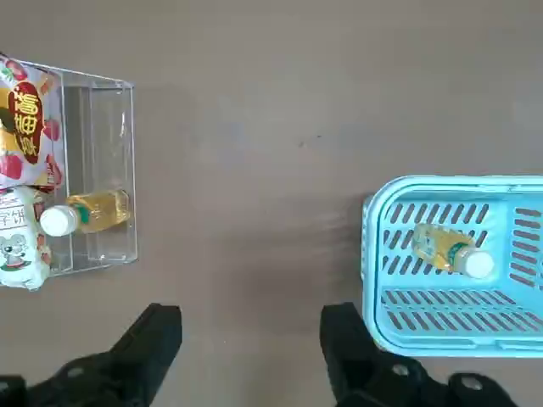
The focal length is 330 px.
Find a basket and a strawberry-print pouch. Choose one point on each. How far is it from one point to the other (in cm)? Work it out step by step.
Basket: pixel (425, 309), depth ≈ 50.7 cm
Strawberry-print pouch: pixel (30, 92), depth ≈ 44.1 cm
Difference across the image ≈ 64.7 cm
Depth difference = 50.7 − 44.1 = 6.6 cm
Distance = √(difference across the image² + depth difference²) = √(64.7² + 6.6²) = 65.0 cm
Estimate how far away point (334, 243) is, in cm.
59.2
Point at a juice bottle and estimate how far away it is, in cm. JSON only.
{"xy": [91, 212], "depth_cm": 48.0}
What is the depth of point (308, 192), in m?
0.58
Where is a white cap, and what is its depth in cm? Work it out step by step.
Pixel: (59, 220)
Edge pixels: (59, 205), (59, 236)
Apparent size = 236 − 205 = 31 px
Physical size ≈ 4.1 cm
Depth = focal length × physical size / apparent size = 330 × 4.1 / 31 = 43.6 cm
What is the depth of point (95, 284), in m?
0.61
